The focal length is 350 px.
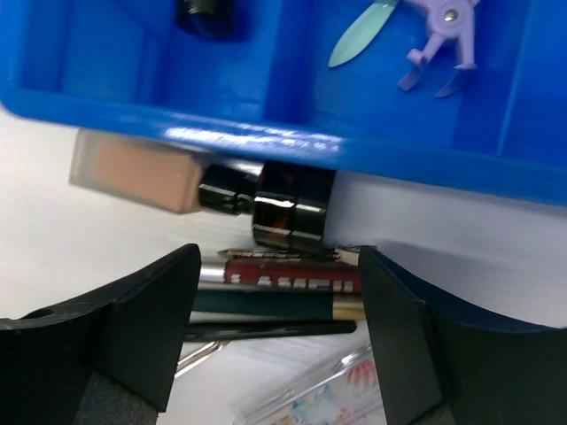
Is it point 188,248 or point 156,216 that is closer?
point 188,248

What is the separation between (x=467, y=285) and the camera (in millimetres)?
175

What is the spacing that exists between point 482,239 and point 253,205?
0.115m

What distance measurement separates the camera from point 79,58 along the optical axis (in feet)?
0.452

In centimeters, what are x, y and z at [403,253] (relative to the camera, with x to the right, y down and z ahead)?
(5.8, 2.3, 17.9)

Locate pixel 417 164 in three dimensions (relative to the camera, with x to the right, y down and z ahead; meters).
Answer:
(0.034, -0.012, 0.093)

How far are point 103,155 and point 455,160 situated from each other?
0.536 feet

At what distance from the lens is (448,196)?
6.84 inches

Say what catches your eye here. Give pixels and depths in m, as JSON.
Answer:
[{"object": "matt tan bottle", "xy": [133, 173], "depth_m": 0.172}]

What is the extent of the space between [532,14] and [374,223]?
0.345 ft

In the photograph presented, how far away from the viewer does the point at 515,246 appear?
0.557 feet

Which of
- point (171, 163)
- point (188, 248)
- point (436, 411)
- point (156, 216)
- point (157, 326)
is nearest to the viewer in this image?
point (436, 411)

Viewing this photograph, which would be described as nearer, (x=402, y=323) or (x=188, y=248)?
(x=402, y=323)

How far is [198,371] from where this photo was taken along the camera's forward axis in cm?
20.3

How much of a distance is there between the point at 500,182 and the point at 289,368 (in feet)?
0.498

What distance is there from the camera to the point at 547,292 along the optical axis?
168 mm

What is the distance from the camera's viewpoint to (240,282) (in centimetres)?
18.5

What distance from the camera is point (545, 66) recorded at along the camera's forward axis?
0.522 feet
